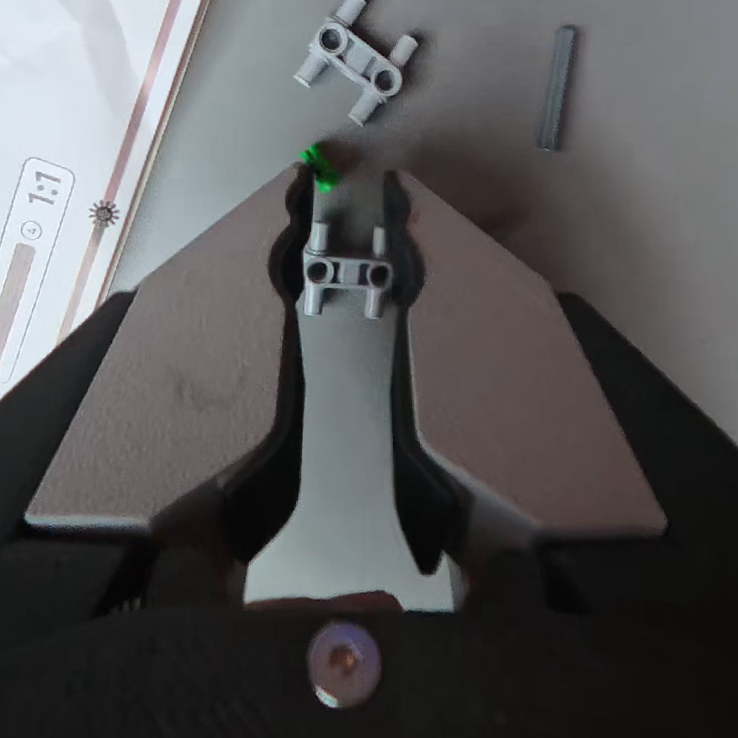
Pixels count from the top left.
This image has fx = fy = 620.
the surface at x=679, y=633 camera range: 63 mm
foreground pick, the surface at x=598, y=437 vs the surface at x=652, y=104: the surface at x=598, y=437
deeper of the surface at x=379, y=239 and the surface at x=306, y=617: the surface at x=379, y=239
